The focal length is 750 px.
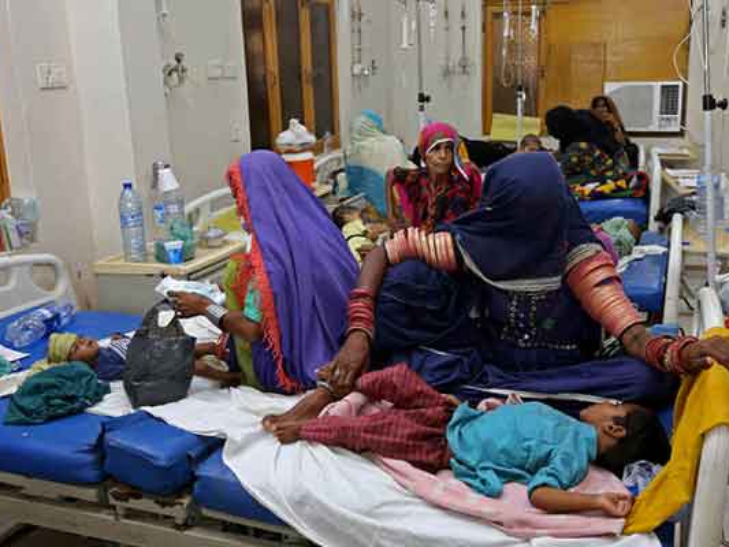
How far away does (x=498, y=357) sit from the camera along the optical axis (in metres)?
2.33

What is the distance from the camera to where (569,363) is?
88.2 inches

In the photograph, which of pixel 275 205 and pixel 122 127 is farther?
pixel 122 127

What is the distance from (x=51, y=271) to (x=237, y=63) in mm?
1811

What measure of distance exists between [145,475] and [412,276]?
960 mm

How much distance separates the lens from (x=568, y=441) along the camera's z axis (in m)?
1.78

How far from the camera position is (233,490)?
75.5 inches

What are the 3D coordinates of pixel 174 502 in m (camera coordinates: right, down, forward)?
(-0.50, 0.61, 2.02)

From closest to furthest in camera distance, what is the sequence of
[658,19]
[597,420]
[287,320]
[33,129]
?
1. [597,420]
2. [287,320]
3. [33,129]
4. [658,19]

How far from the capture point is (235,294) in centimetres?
245

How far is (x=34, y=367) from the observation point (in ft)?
8.32

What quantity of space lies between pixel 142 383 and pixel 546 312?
4.02 ft

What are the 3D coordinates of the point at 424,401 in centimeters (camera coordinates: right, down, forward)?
(17, 35, 206)

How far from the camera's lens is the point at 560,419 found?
185 cm

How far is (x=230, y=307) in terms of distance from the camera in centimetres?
247

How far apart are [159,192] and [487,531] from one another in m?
2.47

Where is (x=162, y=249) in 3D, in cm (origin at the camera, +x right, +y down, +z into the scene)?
(-87, -10, 328)

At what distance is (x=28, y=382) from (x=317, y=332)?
867mm

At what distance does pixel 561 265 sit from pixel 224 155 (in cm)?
278

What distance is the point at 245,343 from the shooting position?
7.98ft

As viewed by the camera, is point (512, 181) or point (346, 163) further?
point (346, 163)

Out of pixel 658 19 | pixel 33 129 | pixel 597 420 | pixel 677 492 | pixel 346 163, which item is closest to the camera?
pixel 677 492

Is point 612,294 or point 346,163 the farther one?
point 346,163
